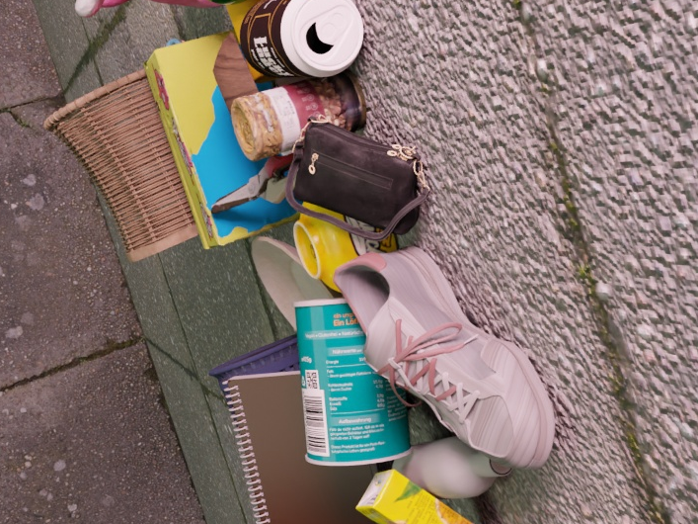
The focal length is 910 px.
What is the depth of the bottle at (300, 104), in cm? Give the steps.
Edges: (234, 134), (364, 99)
True size ≈ 11.6 cm
Size in pixels = √((364 - 234)² + (134 - 99)²) = 135 px
Distance from the camera = focal length × true size / size in pixels = 910 × 11.6 / 135 = 78.2 cm
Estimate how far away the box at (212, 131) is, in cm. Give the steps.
Edges: (176, 43), (248, 237)
True size ≈ 22.6 cm
Size in pixels = √((248 - 176)² + (237 - 43)²) = 207 px
Distance from the camera = focal length × true size / size in pixels = 910 × 22.6 / 207 = 99.4 cm
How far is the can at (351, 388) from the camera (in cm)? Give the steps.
Edges: (340, 298), (354, 465)
True size ≈ 15.4 cm
Size in pixels = √((354 - 340)² + (465 - 298)²) = 168 px
Distance from the camera = focal length × true size / size in pixels = 910 × 15.4 / 168 = 83.4 cm
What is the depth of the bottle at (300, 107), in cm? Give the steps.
Edges: (289, 83), (291, 154)
True size ≈ 7.0 cm
Size in pixels = √((291 - 289)² + (154 - 83)²) = 71 px
Distance from the camera = focal length × true size / size in pixels = 910 × 7.0 / 71 = 89.7 cm
